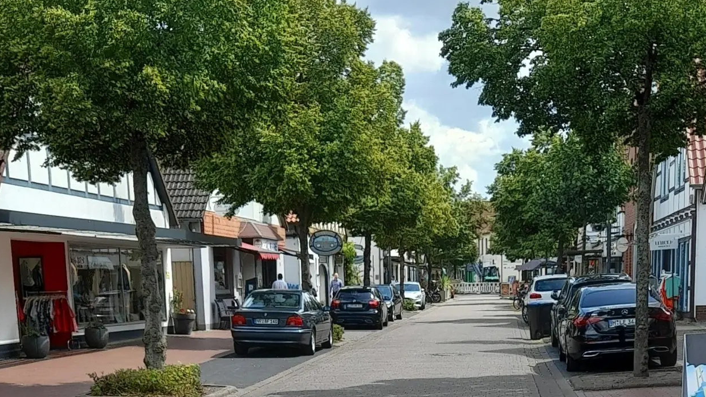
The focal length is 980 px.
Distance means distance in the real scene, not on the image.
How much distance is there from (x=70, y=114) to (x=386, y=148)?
1441 centimetres

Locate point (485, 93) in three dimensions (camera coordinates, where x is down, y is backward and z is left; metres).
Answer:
(-1.95, -18.19, -2.46)

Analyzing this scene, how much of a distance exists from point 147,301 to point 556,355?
10330 millimetres

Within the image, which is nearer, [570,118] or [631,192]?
[570,118]

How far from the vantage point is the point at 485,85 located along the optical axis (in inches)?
724

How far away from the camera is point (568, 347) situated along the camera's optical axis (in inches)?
673

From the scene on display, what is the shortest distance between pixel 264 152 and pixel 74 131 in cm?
1059

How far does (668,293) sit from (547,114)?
1827 cm

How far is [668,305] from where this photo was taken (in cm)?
3198

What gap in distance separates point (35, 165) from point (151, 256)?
25.7ft

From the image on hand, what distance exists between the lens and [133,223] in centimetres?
2655

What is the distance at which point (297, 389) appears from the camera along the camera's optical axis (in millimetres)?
15661

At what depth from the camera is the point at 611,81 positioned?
47.9 ft

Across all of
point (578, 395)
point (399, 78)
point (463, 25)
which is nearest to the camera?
point (578, 395)

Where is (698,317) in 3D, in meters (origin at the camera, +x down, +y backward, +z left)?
(3.89, -31.87, -11.27)

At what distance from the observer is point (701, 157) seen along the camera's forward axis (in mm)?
33315

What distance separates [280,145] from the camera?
24.1m

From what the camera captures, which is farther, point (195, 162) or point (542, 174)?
point (542, 174)

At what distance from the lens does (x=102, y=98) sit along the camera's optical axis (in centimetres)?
1376

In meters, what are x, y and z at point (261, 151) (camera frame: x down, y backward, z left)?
(-1.17, -24.26, 2.26)

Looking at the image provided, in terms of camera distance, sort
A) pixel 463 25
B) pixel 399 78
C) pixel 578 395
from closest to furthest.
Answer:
pixel 578 395, pixel 463 25, pixel 399 78

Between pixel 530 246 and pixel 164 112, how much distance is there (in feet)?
162

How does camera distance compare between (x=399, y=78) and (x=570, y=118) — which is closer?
(x=570, y=118)
